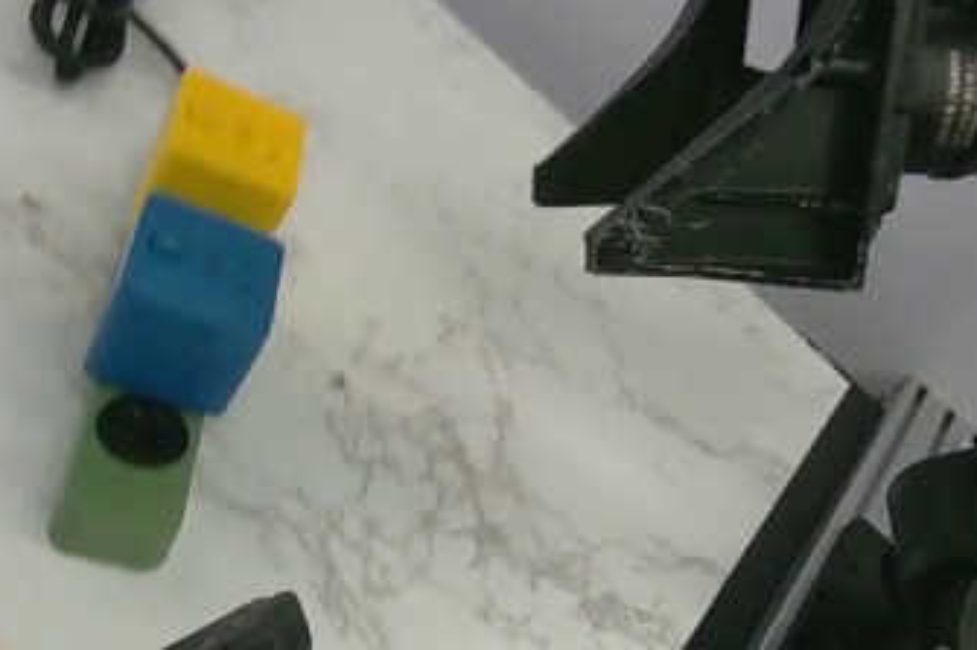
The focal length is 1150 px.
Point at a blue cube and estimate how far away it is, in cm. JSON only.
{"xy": [188, 319], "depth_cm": 44.5}
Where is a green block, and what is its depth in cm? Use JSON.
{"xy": [121, 505], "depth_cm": 44.8}
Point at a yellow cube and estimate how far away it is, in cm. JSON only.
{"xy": [226, 155], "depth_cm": 50.1}
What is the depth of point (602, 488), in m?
0.650
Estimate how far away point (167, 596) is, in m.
0.469
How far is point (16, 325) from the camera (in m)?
0.501
